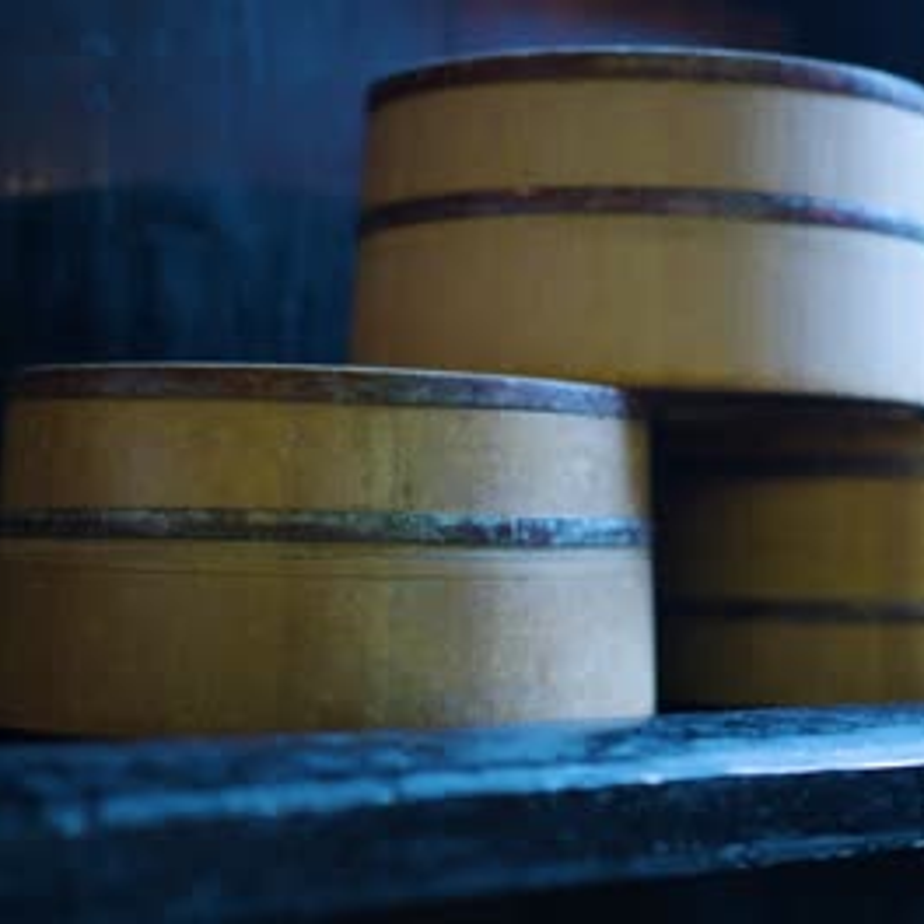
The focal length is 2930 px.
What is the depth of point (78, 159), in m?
1.308
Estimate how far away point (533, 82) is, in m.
1.151
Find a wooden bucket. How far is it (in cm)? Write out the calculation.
Pixel: (316, 554)
Opposite edges: (1, 554), (645, 554)
Size in pixels = 645 - 1 = 644 px
Physical size: about 22.3 cm
Distance from the camera = focal length * physical size / size in pixels = 2930 * 22.3 / 644 = 101.5 cm
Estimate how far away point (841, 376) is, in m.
1.157
